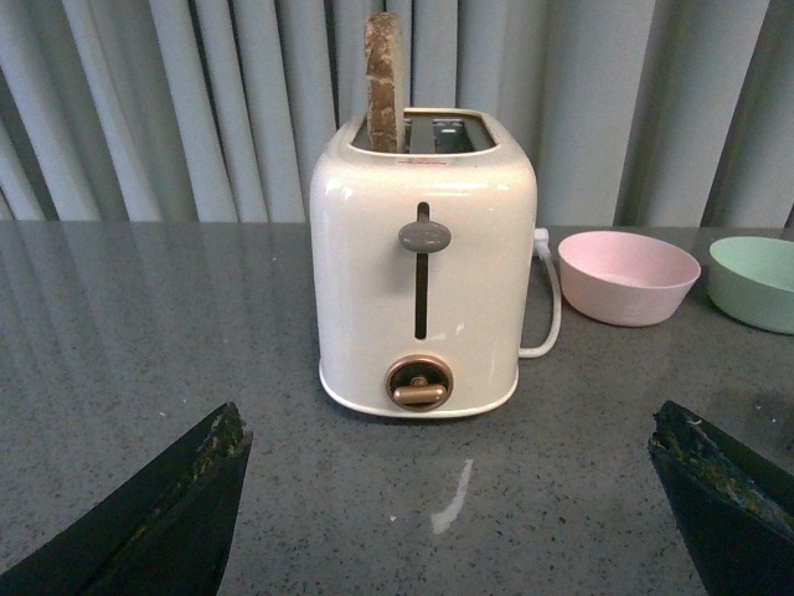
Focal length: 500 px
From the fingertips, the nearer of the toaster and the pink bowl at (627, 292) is the toaster.
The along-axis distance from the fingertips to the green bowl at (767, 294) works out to 272 mm.
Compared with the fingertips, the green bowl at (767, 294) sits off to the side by 293 mm right.
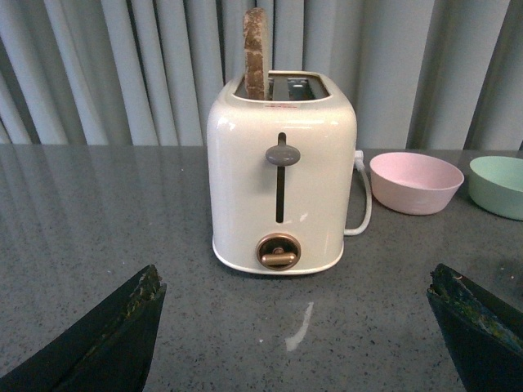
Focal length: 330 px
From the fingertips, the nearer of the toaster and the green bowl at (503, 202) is the toaster.
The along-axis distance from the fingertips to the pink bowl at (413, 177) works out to 358 mm.
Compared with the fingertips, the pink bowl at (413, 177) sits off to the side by 218 mm right.
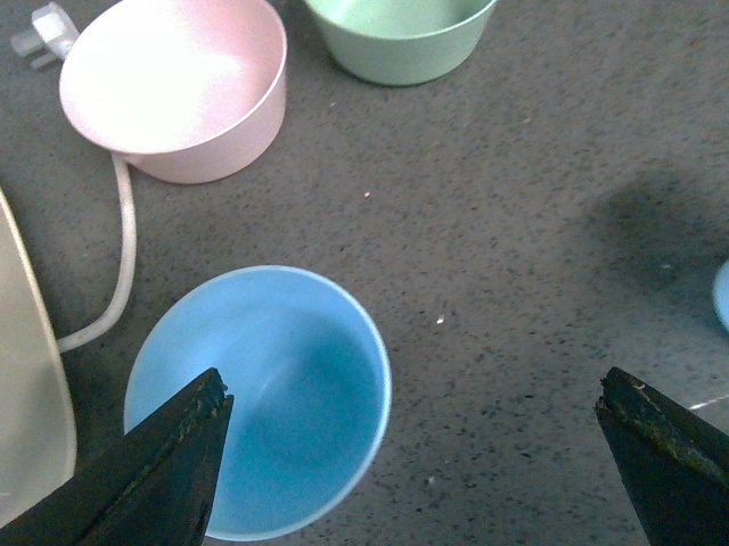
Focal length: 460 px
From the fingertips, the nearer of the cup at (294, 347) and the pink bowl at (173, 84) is the cup.
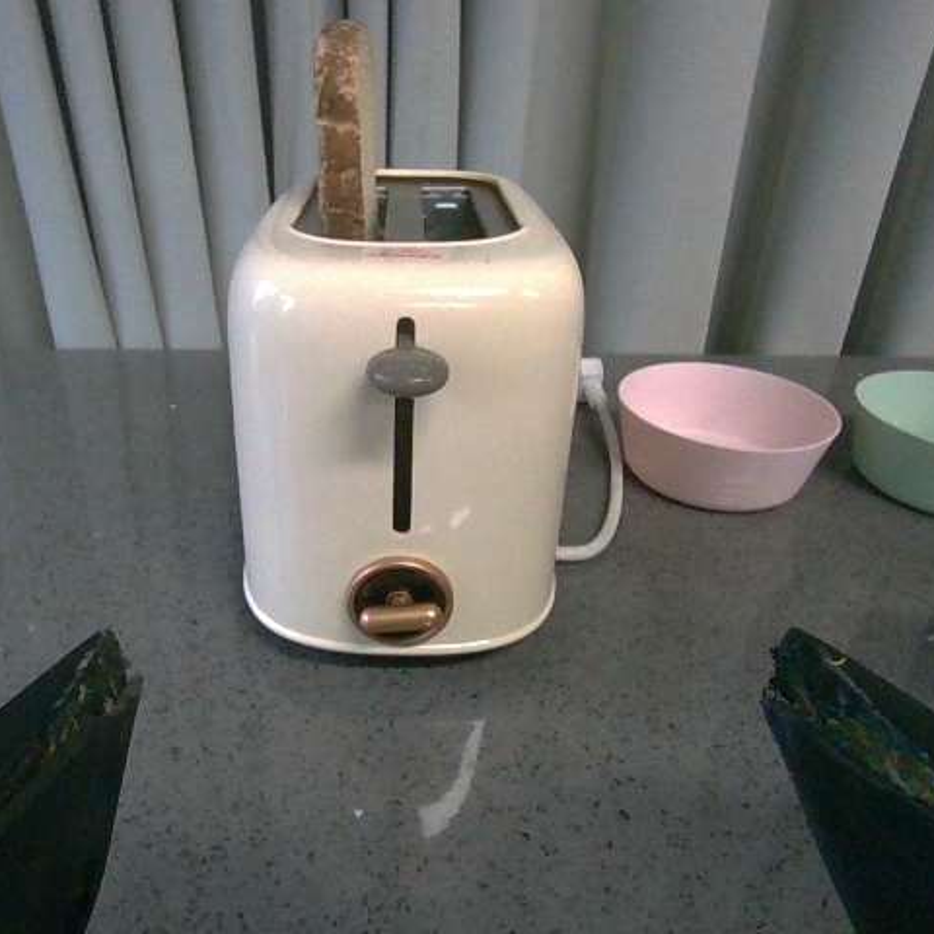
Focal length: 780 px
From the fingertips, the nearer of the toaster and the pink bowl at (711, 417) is the toaster.
